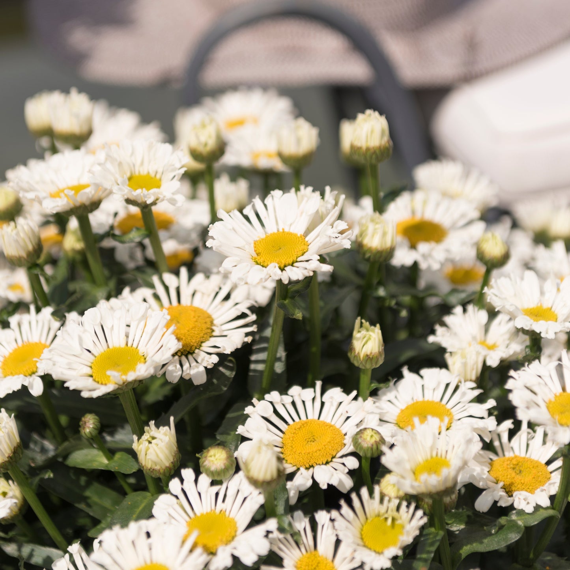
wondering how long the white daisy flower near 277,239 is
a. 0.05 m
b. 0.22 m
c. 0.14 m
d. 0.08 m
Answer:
a
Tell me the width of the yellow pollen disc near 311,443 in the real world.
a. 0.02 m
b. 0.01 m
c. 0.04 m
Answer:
a
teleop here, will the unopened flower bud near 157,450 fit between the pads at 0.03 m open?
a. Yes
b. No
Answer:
a
